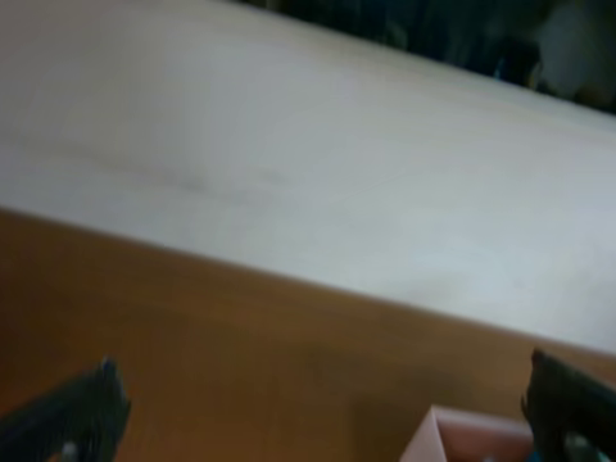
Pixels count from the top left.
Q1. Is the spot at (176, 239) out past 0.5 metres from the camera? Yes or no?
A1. yes

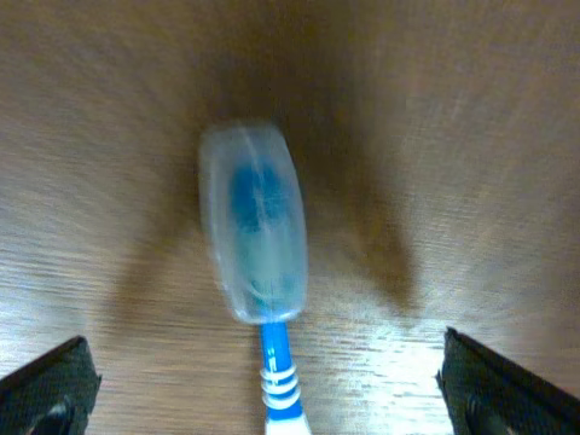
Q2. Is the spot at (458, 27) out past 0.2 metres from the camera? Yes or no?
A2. no

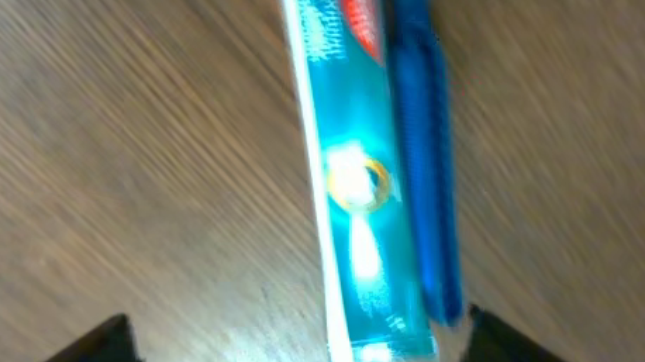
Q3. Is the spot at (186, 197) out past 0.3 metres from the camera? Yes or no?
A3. no

